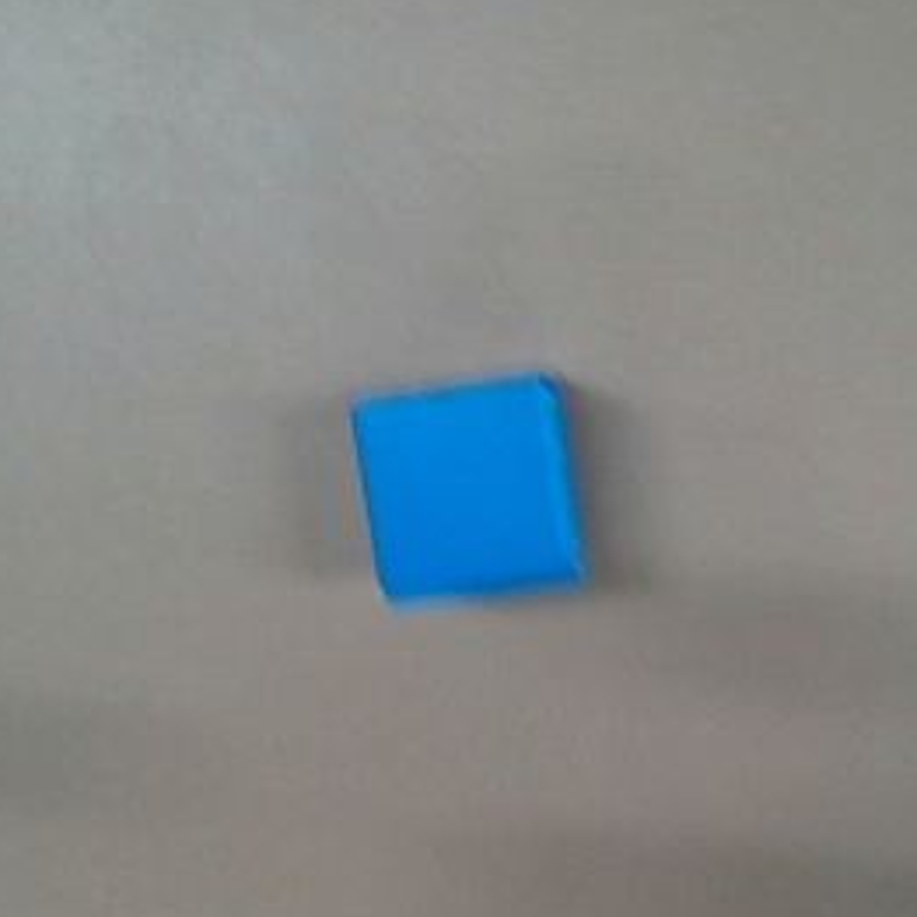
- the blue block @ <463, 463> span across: 5 cm.
